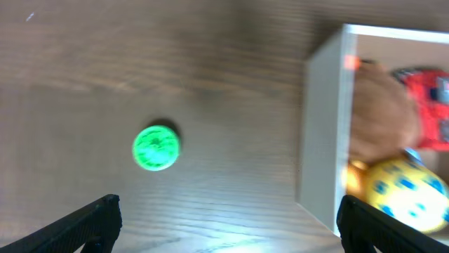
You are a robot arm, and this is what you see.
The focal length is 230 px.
<question>What would the camera-frame (x right, y down, z forward) coordinates of the yellow ball be, in centimeters, if you shifted the origin to the gripper's fingertips?</question>
<answer>(15.9, 2.3, 10.1)</answer>
<question>In the camera's frame, with x right, y down, z forward, what is the (x, y, z) position of the brown plush toy in centimeters?</question>
<answer>(15.0, 0.0, 21.2)</answer>
